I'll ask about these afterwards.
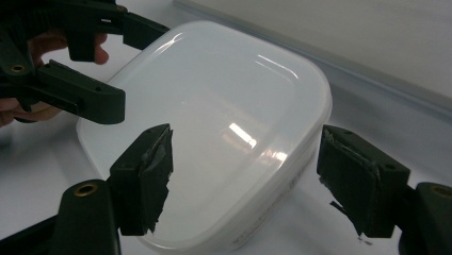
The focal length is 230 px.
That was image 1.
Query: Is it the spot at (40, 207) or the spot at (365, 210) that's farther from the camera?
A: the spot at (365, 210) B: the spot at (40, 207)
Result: B: the spot at (40, 207)
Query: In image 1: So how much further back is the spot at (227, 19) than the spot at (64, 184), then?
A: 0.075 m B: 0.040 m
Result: B: 0.040 m
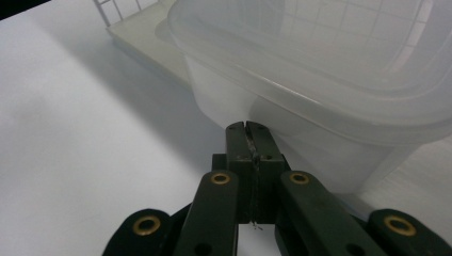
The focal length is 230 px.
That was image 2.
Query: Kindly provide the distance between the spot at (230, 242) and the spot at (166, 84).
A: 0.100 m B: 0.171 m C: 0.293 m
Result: B: 0.171 m
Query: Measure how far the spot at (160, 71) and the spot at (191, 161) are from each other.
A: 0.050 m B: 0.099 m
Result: B: 0.099 m
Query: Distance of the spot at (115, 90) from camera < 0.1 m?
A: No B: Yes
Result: A: No
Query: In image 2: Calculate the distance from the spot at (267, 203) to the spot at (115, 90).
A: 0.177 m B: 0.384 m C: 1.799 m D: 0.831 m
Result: A: 0.177 m
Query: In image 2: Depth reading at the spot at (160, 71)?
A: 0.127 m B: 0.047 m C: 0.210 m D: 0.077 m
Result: C: 0.210 m
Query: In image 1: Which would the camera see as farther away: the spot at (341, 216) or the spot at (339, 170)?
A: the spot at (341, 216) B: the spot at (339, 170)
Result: A: the spot at (341, 216)
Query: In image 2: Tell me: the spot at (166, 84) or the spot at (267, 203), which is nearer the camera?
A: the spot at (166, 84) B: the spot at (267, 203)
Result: B: the spot at (267, 203)
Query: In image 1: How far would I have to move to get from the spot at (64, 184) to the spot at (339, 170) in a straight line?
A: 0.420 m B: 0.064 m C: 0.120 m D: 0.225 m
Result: D: 0.225 m
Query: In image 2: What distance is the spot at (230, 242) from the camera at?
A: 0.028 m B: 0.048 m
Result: B: 0.048 m
